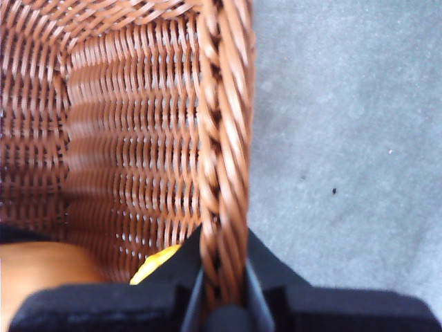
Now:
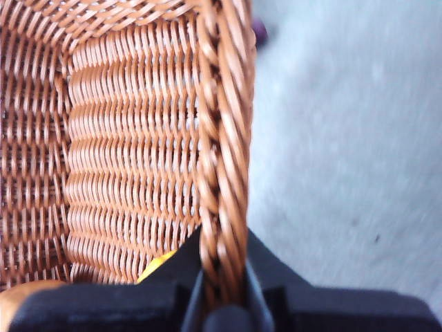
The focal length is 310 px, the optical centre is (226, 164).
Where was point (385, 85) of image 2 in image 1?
out of view
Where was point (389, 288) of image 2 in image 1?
[357, 255]
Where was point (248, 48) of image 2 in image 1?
moved
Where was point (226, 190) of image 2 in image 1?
moved
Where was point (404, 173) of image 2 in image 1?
[358, 100]
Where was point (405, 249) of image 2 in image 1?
[371, 200]
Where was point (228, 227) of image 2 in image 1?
moved
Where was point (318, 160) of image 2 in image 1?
hidden
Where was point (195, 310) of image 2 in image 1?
on the gripper
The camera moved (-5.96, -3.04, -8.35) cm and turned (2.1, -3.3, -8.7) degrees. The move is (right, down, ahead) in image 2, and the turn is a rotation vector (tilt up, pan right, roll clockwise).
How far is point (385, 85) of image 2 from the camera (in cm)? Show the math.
In image 1: out of view, so can't triangulate
Depth ≈ 33.0 cm
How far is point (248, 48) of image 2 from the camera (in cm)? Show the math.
In image 1: it moved, so can't triangulate
Depth ≈ 8.6 cm
